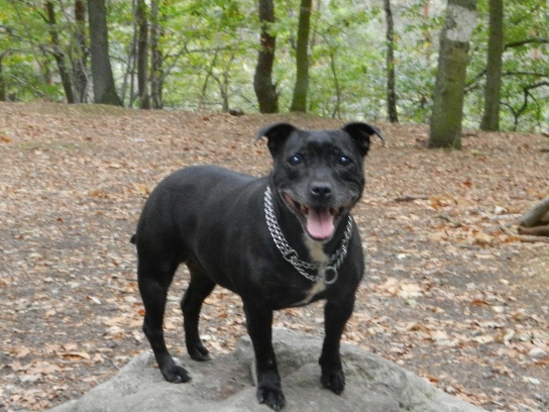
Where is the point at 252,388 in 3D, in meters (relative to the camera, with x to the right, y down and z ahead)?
(-0.11, 0.89, 4.12)

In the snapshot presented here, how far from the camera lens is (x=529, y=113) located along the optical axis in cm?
3139

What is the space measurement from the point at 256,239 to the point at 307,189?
431 mm

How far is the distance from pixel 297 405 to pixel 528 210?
7.26 meters

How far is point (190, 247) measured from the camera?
179 inches

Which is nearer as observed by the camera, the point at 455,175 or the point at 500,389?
the point at 500,389

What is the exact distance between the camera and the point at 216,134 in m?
16.9

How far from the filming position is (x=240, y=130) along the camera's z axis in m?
17.4

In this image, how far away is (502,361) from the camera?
22.0 ft

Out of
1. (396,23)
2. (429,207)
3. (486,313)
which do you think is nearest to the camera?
(486,313)

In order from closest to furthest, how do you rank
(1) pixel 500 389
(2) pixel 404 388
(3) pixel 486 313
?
(2) pixel 404 388, (1) pixel 500 389, (3) pixel 486 313

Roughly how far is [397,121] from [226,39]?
6.17m

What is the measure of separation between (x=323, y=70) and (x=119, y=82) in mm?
11307

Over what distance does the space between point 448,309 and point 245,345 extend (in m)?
3.30

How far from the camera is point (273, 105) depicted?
69.7 ft

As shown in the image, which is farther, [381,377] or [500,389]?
[500,389]

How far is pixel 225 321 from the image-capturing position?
731cm

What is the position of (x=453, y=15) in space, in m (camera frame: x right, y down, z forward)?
(2.95, -3.13, 14.01)

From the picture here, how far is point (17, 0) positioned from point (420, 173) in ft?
47.1

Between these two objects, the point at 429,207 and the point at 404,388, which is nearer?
the point at 404,388

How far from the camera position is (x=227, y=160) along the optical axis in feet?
46.9

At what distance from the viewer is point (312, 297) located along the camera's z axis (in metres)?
3.95

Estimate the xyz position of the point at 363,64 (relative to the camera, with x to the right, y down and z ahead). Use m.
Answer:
(3.06, -4.85, 29.14)
